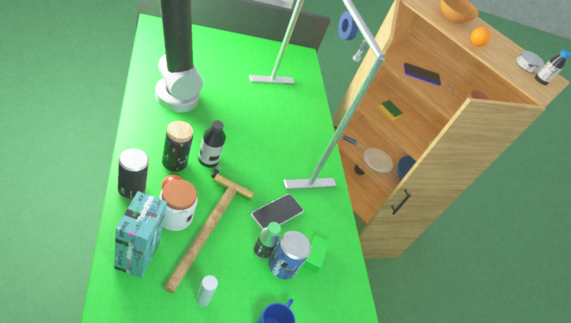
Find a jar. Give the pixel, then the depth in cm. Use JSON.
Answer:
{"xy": [178, 204], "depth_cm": 100.2}

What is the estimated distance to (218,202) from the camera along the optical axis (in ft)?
3.741

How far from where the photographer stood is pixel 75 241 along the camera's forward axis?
1675 mm

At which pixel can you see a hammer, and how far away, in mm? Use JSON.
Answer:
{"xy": [207, 229], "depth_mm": 1072}

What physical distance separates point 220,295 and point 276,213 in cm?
27.2

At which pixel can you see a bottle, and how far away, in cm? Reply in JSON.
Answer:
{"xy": [212, 145], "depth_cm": 115.6}

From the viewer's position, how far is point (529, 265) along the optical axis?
7.555ft

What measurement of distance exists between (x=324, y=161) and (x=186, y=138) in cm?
36.6

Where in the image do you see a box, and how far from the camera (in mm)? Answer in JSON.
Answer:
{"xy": [139, 234], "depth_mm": 856}

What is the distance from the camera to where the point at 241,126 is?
4.473ft

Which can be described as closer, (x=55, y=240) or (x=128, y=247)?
(x=128, y=247)

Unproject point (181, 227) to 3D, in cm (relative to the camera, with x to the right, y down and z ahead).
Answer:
(-24.8, 15.8, 106.4)

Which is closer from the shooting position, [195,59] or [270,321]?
[270,321]

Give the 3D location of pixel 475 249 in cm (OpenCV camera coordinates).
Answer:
(96.3, 44.5, 226.2)

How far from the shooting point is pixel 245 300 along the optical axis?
101.3cm

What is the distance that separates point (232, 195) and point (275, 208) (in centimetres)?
12.0

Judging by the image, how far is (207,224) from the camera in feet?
3.547

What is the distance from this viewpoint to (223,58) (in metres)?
1.550

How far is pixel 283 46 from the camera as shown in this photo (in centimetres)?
143.2

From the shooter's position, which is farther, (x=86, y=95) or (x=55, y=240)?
(x=86, y=95)

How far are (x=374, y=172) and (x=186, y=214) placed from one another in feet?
3.909
